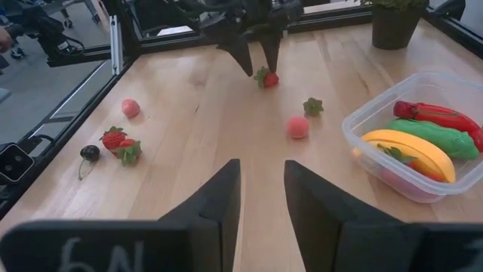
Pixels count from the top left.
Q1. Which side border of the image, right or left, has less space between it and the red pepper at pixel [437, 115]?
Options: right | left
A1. right

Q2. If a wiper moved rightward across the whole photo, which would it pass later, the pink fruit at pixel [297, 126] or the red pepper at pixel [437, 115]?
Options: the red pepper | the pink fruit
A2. the red pepper

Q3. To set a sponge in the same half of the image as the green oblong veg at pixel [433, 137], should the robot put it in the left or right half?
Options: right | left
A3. right

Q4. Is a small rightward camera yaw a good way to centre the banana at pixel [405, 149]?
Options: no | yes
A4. yes

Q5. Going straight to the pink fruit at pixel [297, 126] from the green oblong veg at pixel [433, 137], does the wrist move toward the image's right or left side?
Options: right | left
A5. left

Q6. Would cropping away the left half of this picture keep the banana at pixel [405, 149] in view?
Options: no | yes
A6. yes

